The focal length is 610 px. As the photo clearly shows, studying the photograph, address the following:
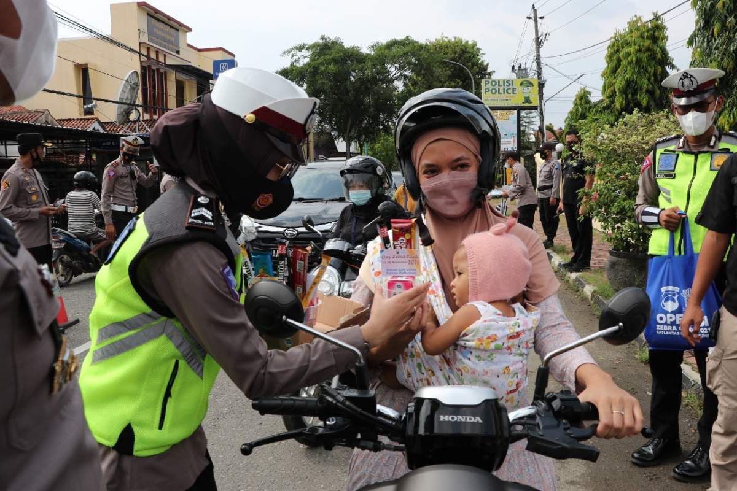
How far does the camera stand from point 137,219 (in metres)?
1.74

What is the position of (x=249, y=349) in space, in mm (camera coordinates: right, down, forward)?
(-308, 270, 1575)

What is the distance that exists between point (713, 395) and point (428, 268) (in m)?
2.38

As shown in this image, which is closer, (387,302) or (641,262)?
(387,302)

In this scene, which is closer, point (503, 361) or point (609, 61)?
point (503, 361)

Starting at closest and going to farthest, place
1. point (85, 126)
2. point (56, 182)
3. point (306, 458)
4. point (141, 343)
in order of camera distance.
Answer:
point (141, 343)
point (306, 458)
point (56, 182)
point (85, 126)

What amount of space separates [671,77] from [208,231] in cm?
334

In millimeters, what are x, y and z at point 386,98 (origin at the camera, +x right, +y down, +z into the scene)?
(1127, -9467, 39062)

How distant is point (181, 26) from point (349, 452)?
34.1 m

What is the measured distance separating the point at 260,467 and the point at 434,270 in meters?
2.48

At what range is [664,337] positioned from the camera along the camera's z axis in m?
3.58

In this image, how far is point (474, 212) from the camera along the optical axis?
2090 millimetres

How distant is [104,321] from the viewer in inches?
65.9

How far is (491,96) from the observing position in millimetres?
43969

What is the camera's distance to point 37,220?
7.15m

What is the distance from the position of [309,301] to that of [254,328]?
231cm

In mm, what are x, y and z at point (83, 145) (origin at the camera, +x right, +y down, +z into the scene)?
(-8809, -3088, 18781)

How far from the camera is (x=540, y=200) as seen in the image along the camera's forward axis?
1205 centimetres

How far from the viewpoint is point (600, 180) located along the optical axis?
25.4ft

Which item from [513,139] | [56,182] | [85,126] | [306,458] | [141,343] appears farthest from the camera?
[513,139]

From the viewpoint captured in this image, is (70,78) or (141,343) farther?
(70,78)

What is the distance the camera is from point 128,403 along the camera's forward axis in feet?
5.31

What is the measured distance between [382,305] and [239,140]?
2.08ft
